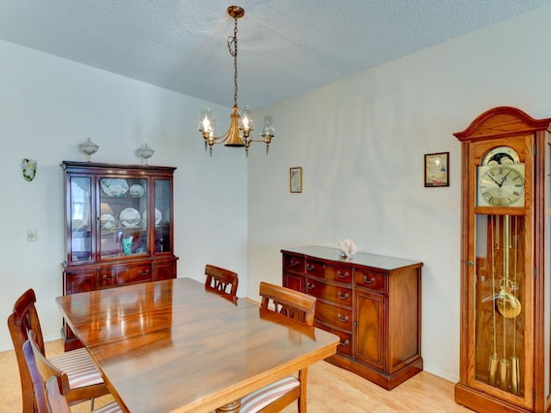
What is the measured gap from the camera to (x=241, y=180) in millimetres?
4918

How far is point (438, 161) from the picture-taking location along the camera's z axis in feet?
9.08

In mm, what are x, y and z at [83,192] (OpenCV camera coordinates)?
(-1923, -142, 3381)

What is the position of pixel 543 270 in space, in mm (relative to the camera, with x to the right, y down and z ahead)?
(1659, 393, 2020)

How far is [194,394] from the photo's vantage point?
1.12 metres

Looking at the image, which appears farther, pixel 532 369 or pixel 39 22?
pixel 39 22

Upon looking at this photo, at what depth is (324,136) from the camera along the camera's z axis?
3782 millimetres

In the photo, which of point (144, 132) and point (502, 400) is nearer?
point (502, 400)

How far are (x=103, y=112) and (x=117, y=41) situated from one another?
1.02m

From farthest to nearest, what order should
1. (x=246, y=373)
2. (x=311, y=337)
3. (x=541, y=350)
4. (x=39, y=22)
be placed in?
(x=39, y=22) → (x=541, y=350) → (x=311, y=337) → (x=246, y=373)

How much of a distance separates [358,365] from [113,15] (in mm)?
3380

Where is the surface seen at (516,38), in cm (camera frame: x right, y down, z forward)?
(173, -121, 235)

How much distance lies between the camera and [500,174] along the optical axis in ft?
7.15

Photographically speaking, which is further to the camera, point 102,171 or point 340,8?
point 102,171

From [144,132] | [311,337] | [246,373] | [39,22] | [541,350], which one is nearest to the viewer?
[246,373]

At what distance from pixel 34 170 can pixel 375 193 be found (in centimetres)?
337

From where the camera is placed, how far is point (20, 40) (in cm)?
312

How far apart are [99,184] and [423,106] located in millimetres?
3190

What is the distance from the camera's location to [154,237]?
3.74m

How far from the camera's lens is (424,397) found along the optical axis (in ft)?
8.08

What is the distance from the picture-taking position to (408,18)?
95.2 inches

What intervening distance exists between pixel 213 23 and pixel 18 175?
2403 mm

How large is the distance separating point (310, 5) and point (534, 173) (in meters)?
1.82
